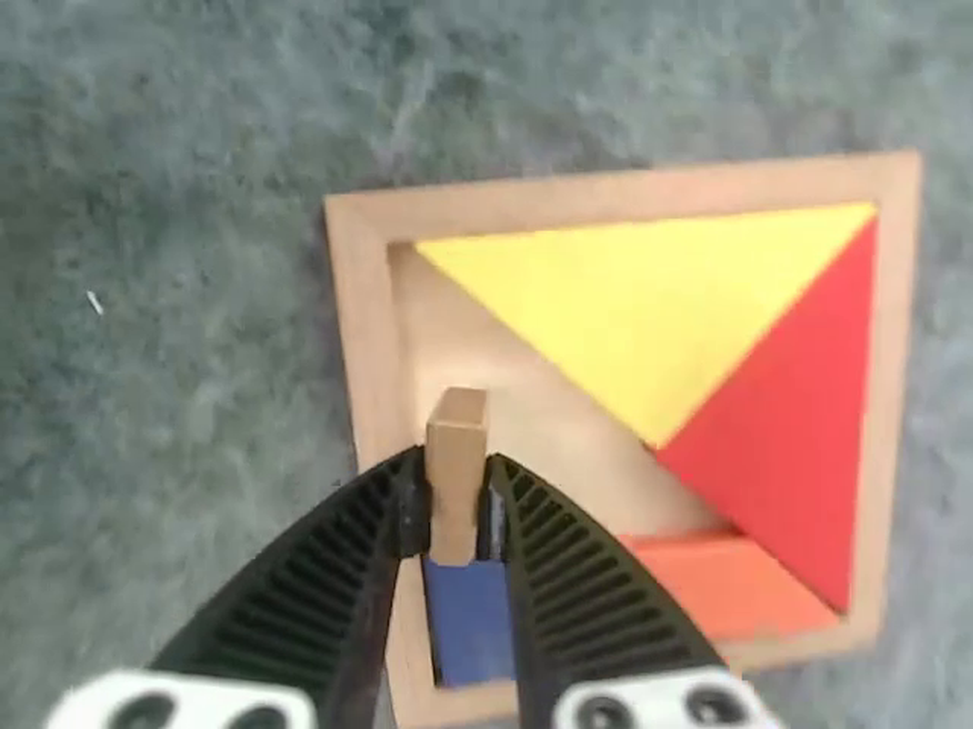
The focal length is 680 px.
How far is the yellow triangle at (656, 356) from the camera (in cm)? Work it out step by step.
Actual size ~ 4.7 cm
Edges: (644, 223), (664, 444)
Apparent size = sqrt((664 - 644)**2 + (444 - 223)**2) = 222 px
Distance = focal length * actual size / apparent size = 680 * 4.7 / 222 = 14.4 cm
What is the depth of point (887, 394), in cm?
15.4
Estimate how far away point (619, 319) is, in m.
0.138
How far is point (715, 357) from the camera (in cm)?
14.4
